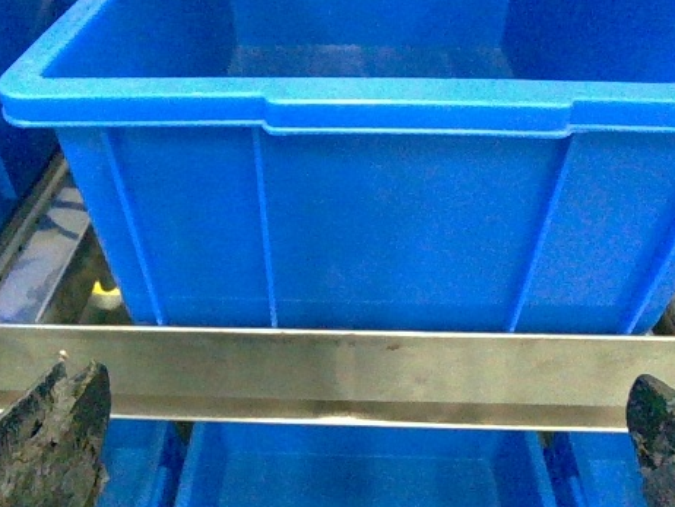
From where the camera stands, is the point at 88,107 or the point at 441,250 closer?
the point at 88,107

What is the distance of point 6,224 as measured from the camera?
0.393m

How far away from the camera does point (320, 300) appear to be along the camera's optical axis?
0.324m

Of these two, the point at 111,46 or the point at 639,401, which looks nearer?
the point at 639,401

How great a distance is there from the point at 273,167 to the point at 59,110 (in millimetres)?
91

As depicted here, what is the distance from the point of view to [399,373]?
1.044 feet

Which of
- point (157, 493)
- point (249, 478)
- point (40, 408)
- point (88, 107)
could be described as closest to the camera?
point (40, 408)

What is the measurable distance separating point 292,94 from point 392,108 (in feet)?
0.126

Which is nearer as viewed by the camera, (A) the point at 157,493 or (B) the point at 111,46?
(B) the point at 111,46

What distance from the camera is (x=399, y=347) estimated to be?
30.3 cm

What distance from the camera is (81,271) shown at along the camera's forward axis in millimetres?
370

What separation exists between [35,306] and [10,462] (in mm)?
306

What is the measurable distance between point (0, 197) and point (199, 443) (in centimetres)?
40.9

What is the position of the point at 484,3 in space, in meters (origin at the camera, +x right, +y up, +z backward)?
(0.161, 0.274, -0.640)

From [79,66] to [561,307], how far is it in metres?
0.281

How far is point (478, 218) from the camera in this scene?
10.98 inches

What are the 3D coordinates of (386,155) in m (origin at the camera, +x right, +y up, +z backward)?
(0.021, 0.042, -0.252)

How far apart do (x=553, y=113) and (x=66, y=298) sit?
0.295 m

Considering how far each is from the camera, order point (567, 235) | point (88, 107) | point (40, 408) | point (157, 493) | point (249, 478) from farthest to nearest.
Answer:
point (249, 478), point (157, 493), point (567, 235), point (88, 107), point (40, 408)

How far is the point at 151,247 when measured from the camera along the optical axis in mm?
296

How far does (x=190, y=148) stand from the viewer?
0.252 meters

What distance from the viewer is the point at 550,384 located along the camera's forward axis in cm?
31.9

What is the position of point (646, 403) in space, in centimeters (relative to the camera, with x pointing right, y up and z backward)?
(5.0, -2.4, -9.4)
